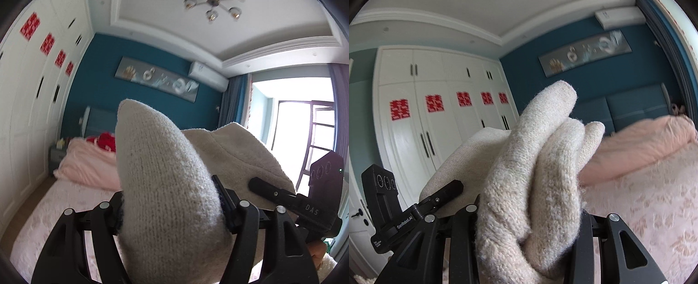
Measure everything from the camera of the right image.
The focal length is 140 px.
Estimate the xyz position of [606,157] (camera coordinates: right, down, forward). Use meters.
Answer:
(0.606, 0.108, 0.919)

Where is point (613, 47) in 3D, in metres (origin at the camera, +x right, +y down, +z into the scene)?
(1.300, -1.375, 1.396)

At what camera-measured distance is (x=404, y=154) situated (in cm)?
81.8

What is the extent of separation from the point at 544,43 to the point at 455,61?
1389 millimetres

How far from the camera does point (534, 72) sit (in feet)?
6.86

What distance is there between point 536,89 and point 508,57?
2.800 feet

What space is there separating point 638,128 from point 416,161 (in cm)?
198.0

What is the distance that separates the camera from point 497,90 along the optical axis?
207.0cm

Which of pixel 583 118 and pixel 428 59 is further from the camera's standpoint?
pixel 583 118

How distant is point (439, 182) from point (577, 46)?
229.7cm

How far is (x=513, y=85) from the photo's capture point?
2310mm

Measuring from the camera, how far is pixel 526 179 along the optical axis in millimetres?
68

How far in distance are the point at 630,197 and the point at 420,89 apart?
1.82 metres

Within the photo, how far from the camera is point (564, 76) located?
1880 mm

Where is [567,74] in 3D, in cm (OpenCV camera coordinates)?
(64.3, -98.7, 185.0)

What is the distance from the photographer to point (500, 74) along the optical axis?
224.1cm

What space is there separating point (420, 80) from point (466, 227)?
1522 millimetres

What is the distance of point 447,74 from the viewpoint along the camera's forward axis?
4.362 feet

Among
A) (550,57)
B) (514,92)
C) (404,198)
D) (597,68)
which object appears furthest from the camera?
(514,92)

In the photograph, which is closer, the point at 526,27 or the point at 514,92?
the point at 526,27

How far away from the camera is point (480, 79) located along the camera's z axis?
180.9 centimetres

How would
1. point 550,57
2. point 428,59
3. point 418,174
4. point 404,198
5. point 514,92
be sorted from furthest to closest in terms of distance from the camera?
1. point 514,92
2. point 550,57
3. point 428,59
4. point 418,174
5. point 404,198

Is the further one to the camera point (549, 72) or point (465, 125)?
point (549, 72)
